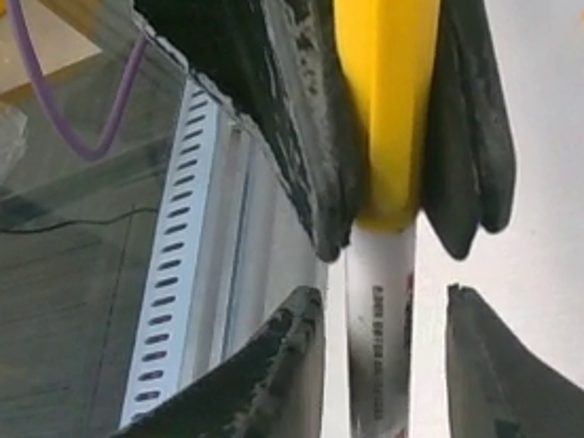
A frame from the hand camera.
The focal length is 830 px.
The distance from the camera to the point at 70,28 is 69.2 centimetres.
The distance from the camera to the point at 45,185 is 60.7 centimetres.
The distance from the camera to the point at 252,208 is 46.2 centimetres.
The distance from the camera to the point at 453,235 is 10.3 centimetres.
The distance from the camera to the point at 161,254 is 48.8 centimetres.
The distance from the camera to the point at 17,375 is 52.5 centimetres.
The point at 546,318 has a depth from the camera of 32.6 centimetres.
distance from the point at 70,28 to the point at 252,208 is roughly 31.5 centimetres
